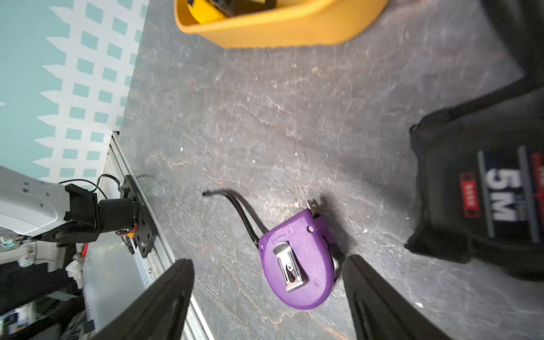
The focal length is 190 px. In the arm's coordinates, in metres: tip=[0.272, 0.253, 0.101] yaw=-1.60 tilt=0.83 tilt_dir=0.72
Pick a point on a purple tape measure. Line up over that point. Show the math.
Purple tape measure: pixel (297, 265)
Going straight down, the gripper lands at: (321, 242)
Gap right in the image ≈ -0.018 m
Gap up in the image ≈ -0.020 m
Image right, in the arm's axes = (cos(yaw), sin(yaw)) = (cos(-1.60), sin(-1.60)) = (-0.029, -1.000)
Image up, in the arm's axes = (-sin(yaw), cos(yaw)) = (1.000, -0.029)
Move = gap right * image right + gap up * image up = -0.018 * (-0.029, -1.000) + (-0.020) * (1.000, -0.029) = (-0.019, 0.019) m
Goal = tip + move = (0.272, 0.253) + (-0.019, 0.019) = (0.253, 0.272) m
Length of the move = sqrt((-0.019)^2 + 0.019^2) = 0.027 m
Lined up already (within 0.02 m)? 0.027 >= 0.02, so no
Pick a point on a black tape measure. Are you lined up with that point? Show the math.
Black tape measure: pixel (482, 201)
Going straight down, the gripper lands at: (321, 242)
Gap right in the image ≈ 0.086 m
Gap up in the image ≈ 0.035 m
Image right, in the arm's axes = (cos(yaw), sin(yaw)) = (cos(-1.60), sin(-1.60)) = (-0.029, -1.000)
Image up, in the arm's axes = (-sin(yaw), cos(yaw)) = (1.000, -0.029)
Move = gap right * image right + gap up * image up = 0.086 * (-0.029, -1.000) + 0.035 * (1.000, -0.029) = (0.033, -0.087) m
Goal = tip + move = (0.272, 0.253) + (0.033, -0.087) = (0.305, 0.166) m
Length of the move = sqrt(0.033^2 + (-0.087)^2) = 0.093 m
Lined up (within 0.02 m)? 0.093 >= 0.02, so no
